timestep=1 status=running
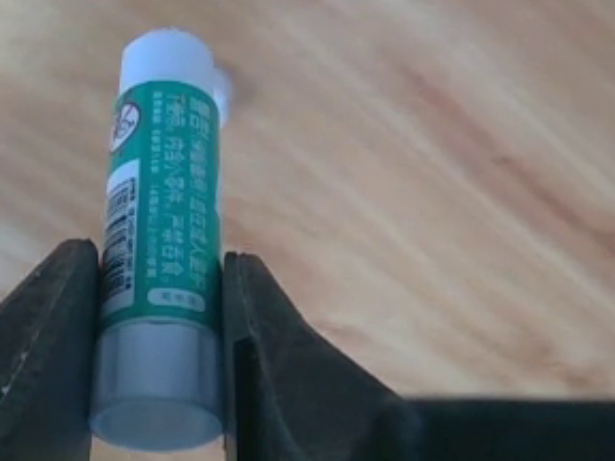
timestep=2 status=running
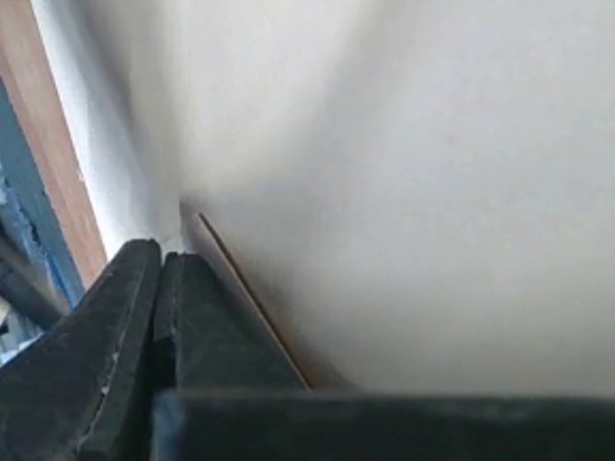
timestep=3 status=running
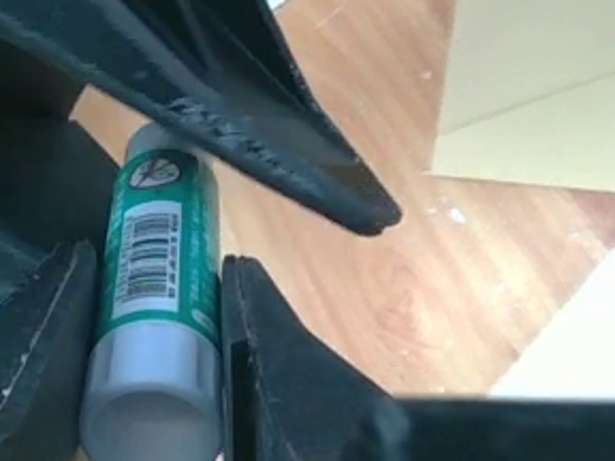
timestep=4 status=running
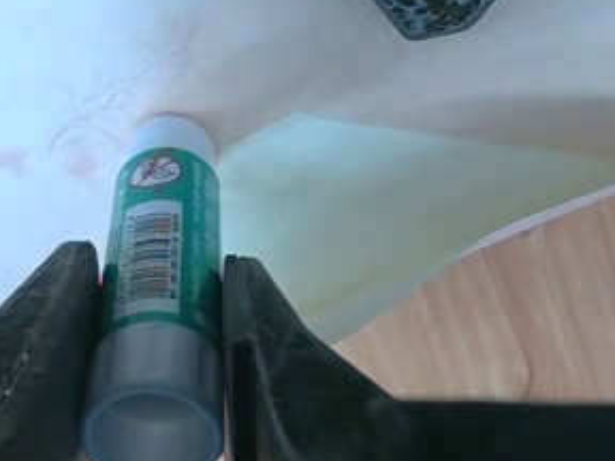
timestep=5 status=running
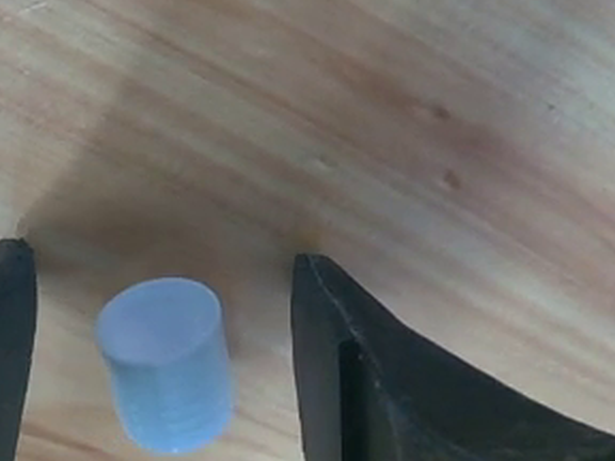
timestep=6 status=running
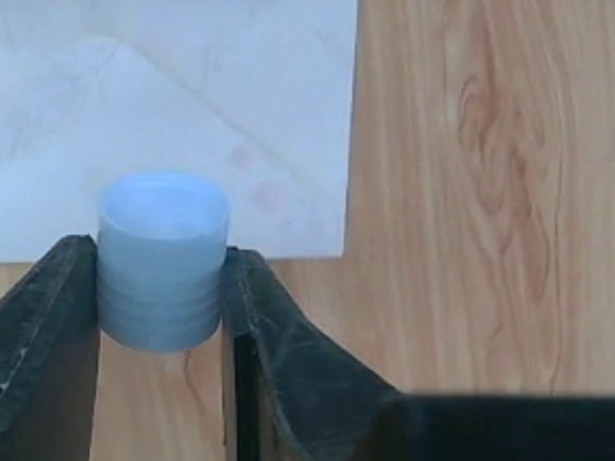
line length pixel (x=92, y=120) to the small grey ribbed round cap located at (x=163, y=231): 13 cm
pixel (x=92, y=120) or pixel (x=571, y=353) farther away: Pixel (x=571, y=353)
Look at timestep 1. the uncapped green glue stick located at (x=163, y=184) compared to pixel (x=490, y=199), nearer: The uncapped green glue stick located at (x=163, y=184)
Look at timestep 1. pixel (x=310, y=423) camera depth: 8 cm
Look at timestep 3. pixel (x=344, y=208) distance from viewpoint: 15 cm
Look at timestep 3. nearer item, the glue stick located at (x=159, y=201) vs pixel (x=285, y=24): The glue stick located at (x=159, y=201)
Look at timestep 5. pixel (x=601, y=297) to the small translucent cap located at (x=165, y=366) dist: 7 cm
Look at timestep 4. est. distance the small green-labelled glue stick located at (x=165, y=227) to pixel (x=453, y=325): 10 cm
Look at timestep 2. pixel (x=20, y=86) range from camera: 33 cm
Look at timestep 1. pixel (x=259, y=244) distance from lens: 37 cm
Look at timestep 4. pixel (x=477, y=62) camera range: 18 cm
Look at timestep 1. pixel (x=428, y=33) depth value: 32 cm
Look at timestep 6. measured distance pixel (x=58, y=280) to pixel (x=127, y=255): 1 cm
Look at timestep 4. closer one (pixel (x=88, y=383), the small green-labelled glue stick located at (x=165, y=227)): Pixel (x=88, y=383)
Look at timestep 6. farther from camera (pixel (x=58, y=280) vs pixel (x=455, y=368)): Pixel (x=455, y=368)
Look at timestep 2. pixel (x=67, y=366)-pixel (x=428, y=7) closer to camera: Pixel (x=428, y=7)
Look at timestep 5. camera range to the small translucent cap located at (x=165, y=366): 15 cm
